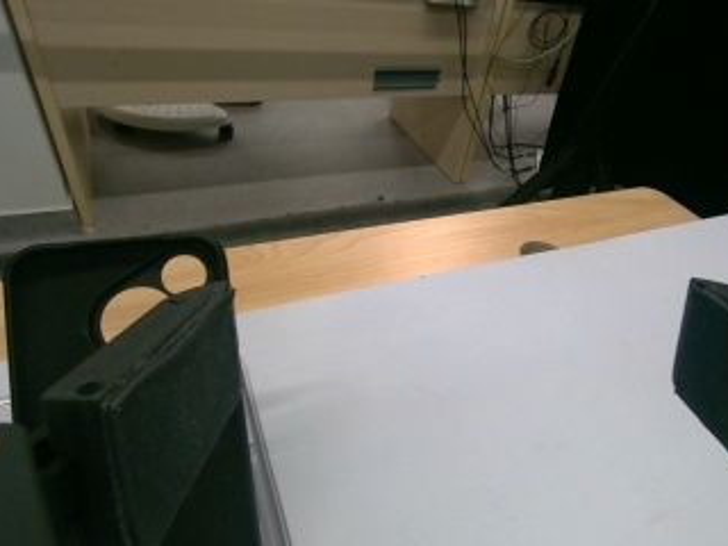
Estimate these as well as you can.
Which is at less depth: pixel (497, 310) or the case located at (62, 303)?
Going with the case located at (62, 303).
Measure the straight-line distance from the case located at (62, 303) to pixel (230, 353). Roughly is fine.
Just about 14 centimetres.
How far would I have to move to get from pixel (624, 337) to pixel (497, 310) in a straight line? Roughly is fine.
~10 centimetres
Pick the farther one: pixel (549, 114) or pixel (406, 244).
That's pixel (549, 114).
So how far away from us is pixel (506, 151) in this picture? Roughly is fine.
Roughly 180 centimetres.
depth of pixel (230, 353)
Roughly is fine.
Approximately 9 centimetres.
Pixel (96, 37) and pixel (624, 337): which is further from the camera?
The farther one is pixel (96, 37).
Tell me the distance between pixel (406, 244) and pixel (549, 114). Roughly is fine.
roughly 156 centimetres
